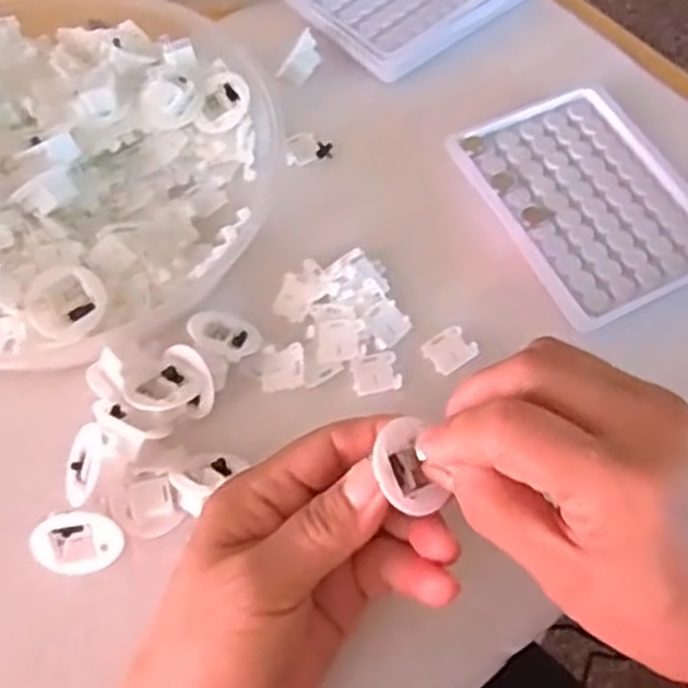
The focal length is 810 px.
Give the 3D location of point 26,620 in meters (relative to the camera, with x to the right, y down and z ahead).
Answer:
(-0.124, 0.108, 0.324)

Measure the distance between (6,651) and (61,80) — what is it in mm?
273

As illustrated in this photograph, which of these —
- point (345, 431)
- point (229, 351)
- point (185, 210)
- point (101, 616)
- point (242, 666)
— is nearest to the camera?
point (242, 666)

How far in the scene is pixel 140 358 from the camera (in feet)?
1.162

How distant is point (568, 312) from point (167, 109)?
0.723 feet

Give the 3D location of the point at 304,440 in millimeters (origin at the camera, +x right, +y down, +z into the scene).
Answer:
(-14, 35, 292)

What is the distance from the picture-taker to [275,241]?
41.0 centimetres

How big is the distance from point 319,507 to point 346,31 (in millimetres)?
291

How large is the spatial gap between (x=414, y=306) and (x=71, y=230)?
0.168m

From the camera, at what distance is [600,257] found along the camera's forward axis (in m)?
0.387

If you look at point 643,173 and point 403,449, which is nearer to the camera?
point 403,449

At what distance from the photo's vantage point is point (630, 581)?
0.224 meters

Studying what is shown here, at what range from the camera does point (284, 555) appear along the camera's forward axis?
0.264 meters

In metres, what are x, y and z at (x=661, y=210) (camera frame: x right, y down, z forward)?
(0.160, -0.067, 0.398)

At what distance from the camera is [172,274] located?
0.374m

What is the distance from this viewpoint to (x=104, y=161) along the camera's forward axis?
420 millimetres

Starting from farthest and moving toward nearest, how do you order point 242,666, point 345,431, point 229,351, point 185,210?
point 185,210
point 229,351
point 345,431
point 242,666

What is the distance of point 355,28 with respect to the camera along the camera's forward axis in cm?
45.0

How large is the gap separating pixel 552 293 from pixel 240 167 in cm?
17.2

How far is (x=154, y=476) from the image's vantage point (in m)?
0.333

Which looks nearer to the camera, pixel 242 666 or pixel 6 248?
pixel 242 666

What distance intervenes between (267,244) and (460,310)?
10.5 cm

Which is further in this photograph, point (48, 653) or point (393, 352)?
point (393, 352)
